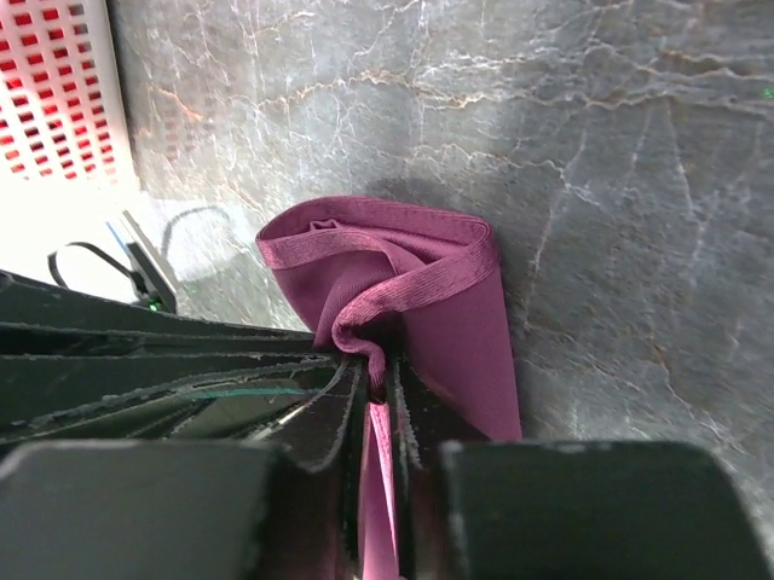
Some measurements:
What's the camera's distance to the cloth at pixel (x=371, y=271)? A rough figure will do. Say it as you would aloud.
Five inches
